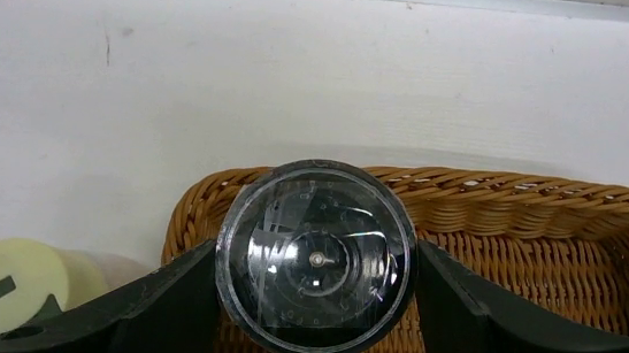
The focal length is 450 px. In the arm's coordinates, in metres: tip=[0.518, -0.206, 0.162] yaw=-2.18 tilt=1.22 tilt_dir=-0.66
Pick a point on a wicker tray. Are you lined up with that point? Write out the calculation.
Wicker tray: at (613, 258)
Where the gripper would land if lowered straight down: (318, 250)
Gap right in the picture ≈ 0.204 m
Gap up in the picture ≈ 0.026 m
Picture right, in the arm's axes = (cos(yaw), sin(yaw)) = (cos(-2.18), sin(-2.18)) = (-0.572, -0.820)
Picture up, in the arm's axes = (-sin(yaw), cos(yaw)) = (0.820, -0.572)
Move = gap right · picture right + gap up · picture up = 0.204 · (-0.572, -0.820) + 0.026 · (0.820, -0.572) = (-0.095, -0.182) m
Goal = tip + move = (0.518, -0.206) + (-0.095, -0.182) = (0.423, -0.388) m
Distance to move = √((-0.095)² + (-0.182)²) = 0.205 m
Lined up (within 0.02 m)? 0.205 ≥ 0.02, so no
